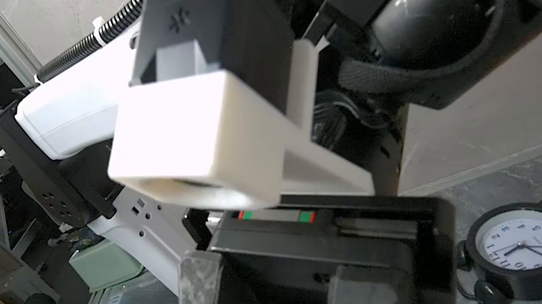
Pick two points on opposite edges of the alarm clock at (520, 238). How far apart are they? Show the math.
True span ≈ 10.8 cm
Opposite edges: (512, 204), (535, 299)
Span in pixels = √((535 − 512)² + (299 − 204)²) = 98 px
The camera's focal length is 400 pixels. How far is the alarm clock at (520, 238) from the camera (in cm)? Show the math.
Distance = focal length × true span ÷ span in pixels = 400 × 10.8 ÷ 98 = 44.1 cm
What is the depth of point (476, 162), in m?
0.662
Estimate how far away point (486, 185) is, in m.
0.575
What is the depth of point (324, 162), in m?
0.109
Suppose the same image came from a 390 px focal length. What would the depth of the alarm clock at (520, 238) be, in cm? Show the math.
Distance = focal length × true span ÷ span in pixels = 390 × 10.8 ÷ 98 = 43.0 cm
